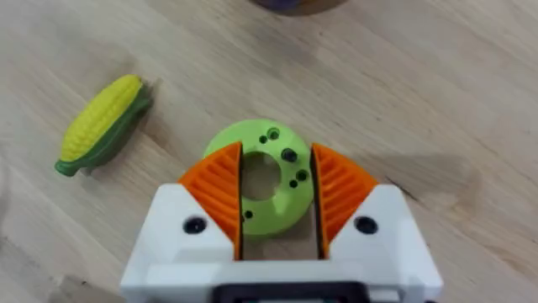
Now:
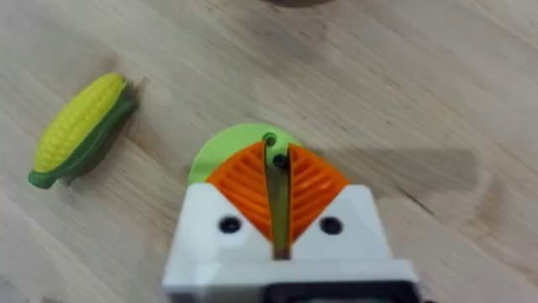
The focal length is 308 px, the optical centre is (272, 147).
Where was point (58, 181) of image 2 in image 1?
[79, 171]
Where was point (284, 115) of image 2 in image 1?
[284, 112]
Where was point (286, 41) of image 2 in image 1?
[286, 46]
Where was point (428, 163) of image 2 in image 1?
[413, 156]
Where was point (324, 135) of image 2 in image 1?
[321, 130]
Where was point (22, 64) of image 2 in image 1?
[48, 65]
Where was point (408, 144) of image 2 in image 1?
[395, 138]
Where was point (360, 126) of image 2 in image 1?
[352, 122]
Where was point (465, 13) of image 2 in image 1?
[446, 23]
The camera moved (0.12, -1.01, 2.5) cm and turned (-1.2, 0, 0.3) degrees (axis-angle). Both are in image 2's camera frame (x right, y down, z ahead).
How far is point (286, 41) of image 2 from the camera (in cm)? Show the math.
Same point in image 1: (286, 46)
Lens distortion: small
Without the rotation = (286, 46) rotated by (1.2, 0, -0.3) degrees = (286, 39)
Parallax in y = 39 - 41 = -2 px, too small to triangulate
Depth ≈ 23.5 cm
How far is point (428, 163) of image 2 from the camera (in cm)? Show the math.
Same point in image 1: (413, 156)
Lens distortion: small
Without the rotation = (413, 156) rotated by (1.2, 0, -0.3) degrees = (413, 149)
Parallax in x = 413 - 428 = -15 px
Pixels from centre = 413 - 272 = 141 px
Depth = (focal length * move right - pixels from centre * move ahead) / parallax = (308 * 0.12 - 141 * 2.5) / (-15) = (36.96 - 352.5) / (-15) = -315.54 / (-15) = 21.0 cm
